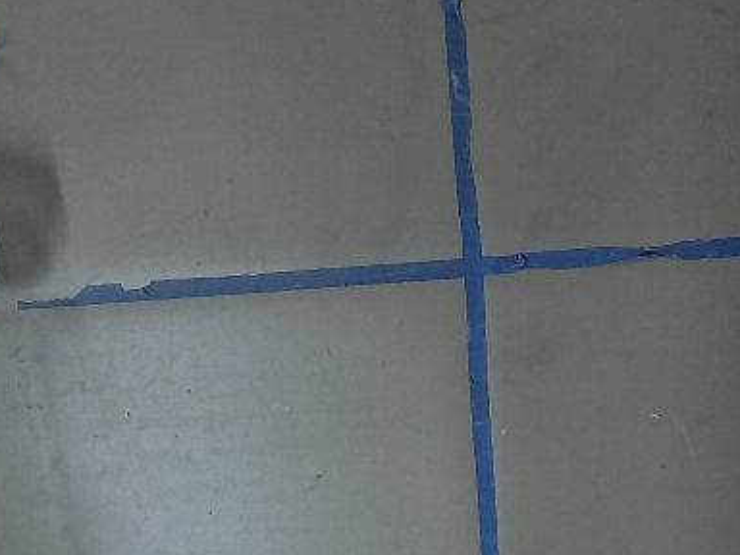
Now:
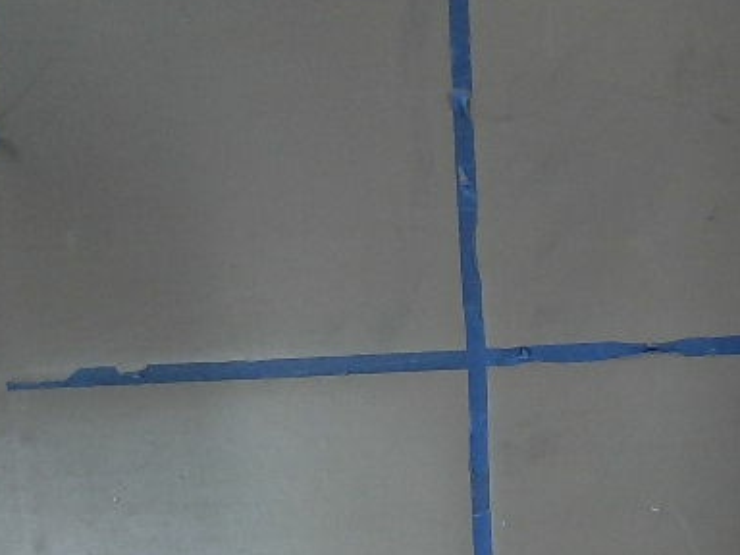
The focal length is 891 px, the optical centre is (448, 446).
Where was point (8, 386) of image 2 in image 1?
[19, 305]
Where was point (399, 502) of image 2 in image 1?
[401, 412]
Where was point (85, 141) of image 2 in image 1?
[81, 58]
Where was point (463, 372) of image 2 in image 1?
[460, 281]
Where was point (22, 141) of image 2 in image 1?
[19, 60]
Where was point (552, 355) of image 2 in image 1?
[548, 262]
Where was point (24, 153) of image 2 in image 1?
[22, 72]
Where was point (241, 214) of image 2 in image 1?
[236, 127]
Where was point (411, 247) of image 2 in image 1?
[405, 155]
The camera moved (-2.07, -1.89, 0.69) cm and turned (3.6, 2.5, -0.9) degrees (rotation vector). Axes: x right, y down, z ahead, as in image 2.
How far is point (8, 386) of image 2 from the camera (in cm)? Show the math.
Same point in image 1: (19, 305)
Lens distortion: small
Corrected for the turn = (19, 305) rotated by (-3.6, -2.5, 0.9) degrees = (-24, 352)
Disparity in y = 352 - 386 = -34 px
Pixels from centre = 352 - 446 = -94 px
Depth = (focal length × move down - pixels from centre × move ahead) / disparity = (891 × (-1.89) - (-94) × 0.69) / (-34) = (-1683.99 - (-64.86)) / (-34) = -1619.13 / (-34) = 47.6 cm
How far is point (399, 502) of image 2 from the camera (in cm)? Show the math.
Same point in image 1: (401, 412)
Lens distortion: small
Corrected for the turn = (401, 412) rotated by (-3.6, -2.5, 0.9) degrees = (362, 467)
Disparity in x = 362 - 399 = -37 px
Pixels from centre = 362 - 448 = -86 px
Depth = (focal length × move right - pixels from centre × move ahead) / disparity = (891 × (-2.07) - (-86) × 0.69) / (-37) = (-1844.37 - (-59.34)) / (-37) = -1785.03 / (-37) = 48.2 cm
